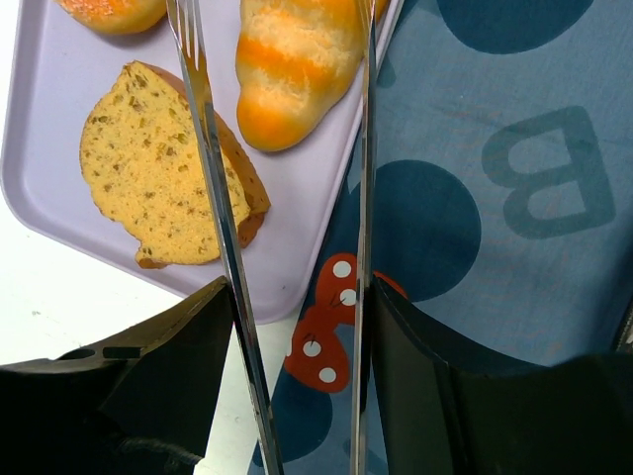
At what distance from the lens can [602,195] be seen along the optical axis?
16.9 cm

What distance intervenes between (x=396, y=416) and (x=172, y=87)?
18.3 centimetres

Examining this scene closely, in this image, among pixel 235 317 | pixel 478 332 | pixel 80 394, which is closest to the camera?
pixel 80 394

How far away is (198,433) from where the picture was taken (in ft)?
0.35

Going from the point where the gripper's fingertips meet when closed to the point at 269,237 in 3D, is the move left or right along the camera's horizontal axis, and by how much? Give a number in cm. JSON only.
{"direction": "left", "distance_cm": 2.0}

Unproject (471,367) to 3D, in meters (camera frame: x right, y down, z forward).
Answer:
(0.027, 0.021, 0.066)

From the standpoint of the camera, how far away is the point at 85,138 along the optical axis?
0.21m

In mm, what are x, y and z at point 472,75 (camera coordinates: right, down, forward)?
(72, -77, 177)

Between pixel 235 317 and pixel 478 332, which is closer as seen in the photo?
pixel 235 317

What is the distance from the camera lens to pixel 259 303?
0.732 feet

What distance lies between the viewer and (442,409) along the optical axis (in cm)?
6.2

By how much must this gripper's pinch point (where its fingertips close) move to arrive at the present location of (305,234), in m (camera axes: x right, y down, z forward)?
(0.000, -0.022, 0.059)

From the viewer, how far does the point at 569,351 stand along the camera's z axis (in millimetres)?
180

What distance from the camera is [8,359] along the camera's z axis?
11.45 inches

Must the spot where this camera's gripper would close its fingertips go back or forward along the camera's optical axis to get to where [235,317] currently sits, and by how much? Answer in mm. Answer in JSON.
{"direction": "back", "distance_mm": 19}

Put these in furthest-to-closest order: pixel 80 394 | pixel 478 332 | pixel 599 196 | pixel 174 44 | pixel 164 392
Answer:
pixel 174 44 → pixel 478 332 → pixel 599 196 → pixel 164 392 → pixel 80 394

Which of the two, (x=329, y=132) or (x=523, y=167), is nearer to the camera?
(x=523, y=167)

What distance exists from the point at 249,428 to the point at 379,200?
0.16 m

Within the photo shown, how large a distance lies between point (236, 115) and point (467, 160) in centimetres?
11.4

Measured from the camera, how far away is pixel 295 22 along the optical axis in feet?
0.54

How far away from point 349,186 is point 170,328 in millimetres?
126

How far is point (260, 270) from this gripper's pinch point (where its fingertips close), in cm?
7.5

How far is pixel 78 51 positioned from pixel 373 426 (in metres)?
0.28

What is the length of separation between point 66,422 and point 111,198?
18.6cm

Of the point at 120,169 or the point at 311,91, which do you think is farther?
the point at 120,169

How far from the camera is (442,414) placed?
0.06 metres

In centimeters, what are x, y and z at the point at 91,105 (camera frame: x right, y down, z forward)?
(-14.0, -8.5, 23.7)
